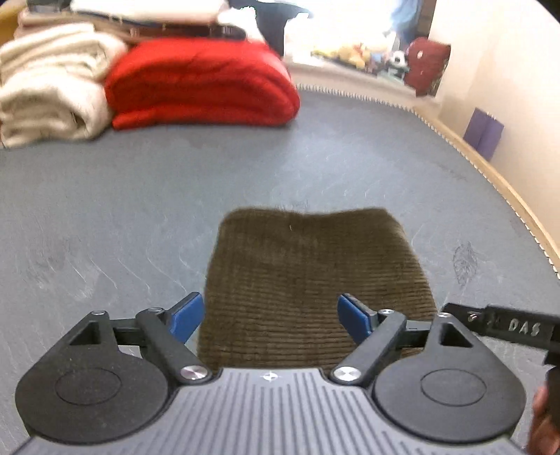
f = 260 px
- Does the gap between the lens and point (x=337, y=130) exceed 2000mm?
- no
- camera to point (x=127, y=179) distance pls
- 543mm
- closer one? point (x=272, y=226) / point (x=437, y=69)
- point (x=272, y=226)
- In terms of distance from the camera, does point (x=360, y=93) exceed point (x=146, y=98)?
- yes
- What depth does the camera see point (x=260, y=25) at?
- 733mm
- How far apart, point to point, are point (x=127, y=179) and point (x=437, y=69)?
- 1661mm
